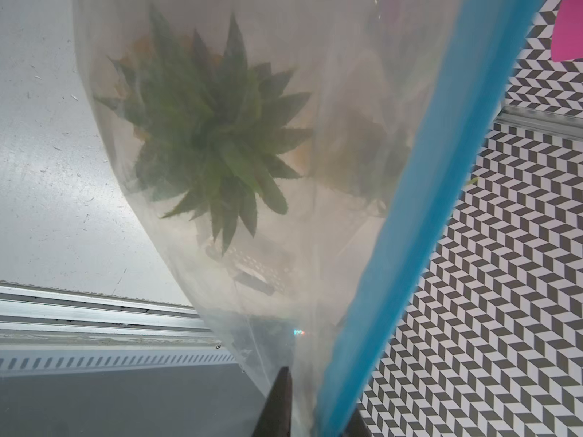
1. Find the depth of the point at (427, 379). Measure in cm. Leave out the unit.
60.0
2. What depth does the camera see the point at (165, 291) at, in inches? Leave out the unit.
15.1
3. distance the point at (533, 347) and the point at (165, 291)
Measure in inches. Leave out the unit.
28.5
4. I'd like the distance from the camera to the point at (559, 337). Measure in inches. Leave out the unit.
18.7
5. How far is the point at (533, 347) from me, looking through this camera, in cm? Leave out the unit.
49.2
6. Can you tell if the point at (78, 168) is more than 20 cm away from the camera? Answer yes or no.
yes
